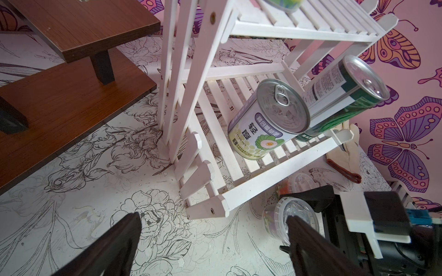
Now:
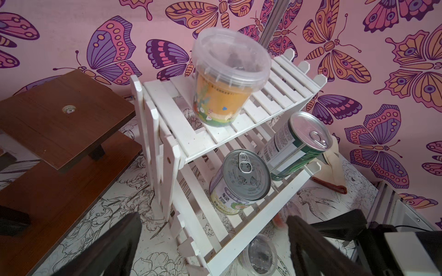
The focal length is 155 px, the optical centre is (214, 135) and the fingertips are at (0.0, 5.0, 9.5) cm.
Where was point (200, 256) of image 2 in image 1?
[213, 185]
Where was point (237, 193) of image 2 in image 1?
[272, 120]
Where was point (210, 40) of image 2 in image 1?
out of view
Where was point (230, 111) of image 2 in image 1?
out of view
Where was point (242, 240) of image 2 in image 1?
[258, 186]
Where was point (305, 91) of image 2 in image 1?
[369, 29]
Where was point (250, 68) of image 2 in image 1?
out of view
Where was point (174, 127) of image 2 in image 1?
out of view
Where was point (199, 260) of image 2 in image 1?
[209, 191]
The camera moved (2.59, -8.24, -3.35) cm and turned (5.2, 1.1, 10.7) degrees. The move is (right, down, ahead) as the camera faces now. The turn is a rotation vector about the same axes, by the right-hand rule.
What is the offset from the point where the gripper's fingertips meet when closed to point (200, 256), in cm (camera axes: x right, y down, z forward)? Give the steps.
Match in image 1: (213, 185)
Lens distortion: small, but non-square pixels can throw off triangulation
Estimated depth ≈ 20.8 cm
Right of the camera ≈ -1.8 cm
Down from the camera ≈ 15.3 cm
From the fingertips = (right, down, depth) - fingertips = (-1.8, 15.3, 20.8) - (0.0, 5.0, 9.5) = (-1.8, 10.3, 11.3) cm
Would closing now pinch that exact spot? no
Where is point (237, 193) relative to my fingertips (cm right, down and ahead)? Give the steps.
Match in image 1: (272, 120)
Lens distortion: small
Without the rotation = (272, 120) rotated by (-5.2, -1.1, -10.7) degrees = (266, 124)
Parallax in y = 124 - 193 = -69 px
Pixels from centre = 124 - 135 = -11 px
Depth = (focal length * move down - pixels from centre * move ahead) / parallax = (155 * (-8.24) - (-11) * (-3.35)) / (-69) = (-1277.2 - 36.85) / (-69) = -1314.05 / (-69) = 19.0 cm
Right of the camera ≈ 2.8 cm
Down from the camera ≈ 6.8 cm
From the fingertips = (right, down, depth) - fingertips = (2.8, 6.8, 19.0) - (0.0, 5.0, 9.5) = (2.8, 1.8, 9.5) cm
Would closing now pinch that exact spot? no
